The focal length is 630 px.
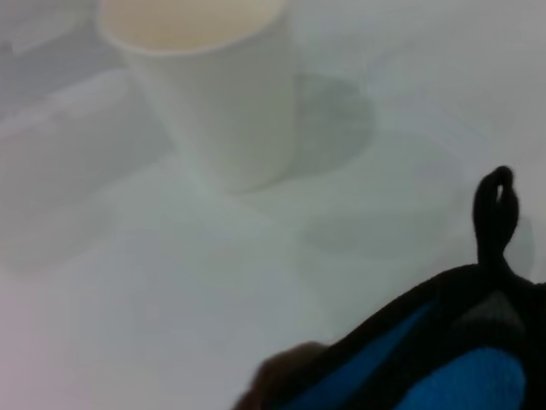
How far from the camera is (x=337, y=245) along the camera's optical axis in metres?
0.25

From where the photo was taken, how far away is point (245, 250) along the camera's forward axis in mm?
259

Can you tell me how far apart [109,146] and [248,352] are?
138 mm

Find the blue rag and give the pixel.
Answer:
(436, 401)

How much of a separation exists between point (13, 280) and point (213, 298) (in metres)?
0.09

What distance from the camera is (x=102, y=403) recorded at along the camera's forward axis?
22.6cm

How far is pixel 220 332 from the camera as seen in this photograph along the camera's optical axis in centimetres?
23.6

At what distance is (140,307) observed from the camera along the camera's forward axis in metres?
0.25

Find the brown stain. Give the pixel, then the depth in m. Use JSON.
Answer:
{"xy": [254, 408], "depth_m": 0.215}

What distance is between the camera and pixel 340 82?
316 mm

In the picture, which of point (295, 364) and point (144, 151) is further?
point (144, 151)

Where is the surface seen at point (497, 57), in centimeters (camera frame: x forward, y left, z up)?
(30.8, -10.9, 7.1)

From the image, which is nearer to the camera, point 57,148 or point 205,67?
point 205,67

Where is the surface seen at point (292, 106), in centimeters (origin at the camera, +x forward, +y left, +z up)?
(26.6, -0.8, 4.1)

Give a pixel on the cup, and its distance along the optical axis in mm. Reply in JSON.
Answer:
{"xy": [213, 68], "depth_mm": 217}

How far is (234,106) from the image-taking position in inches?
9.27

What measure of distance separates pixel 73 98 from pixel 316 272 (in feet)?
0.58

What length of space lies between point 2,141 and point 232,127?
0.15 meters

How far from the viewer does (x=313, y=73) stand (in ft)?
1.06
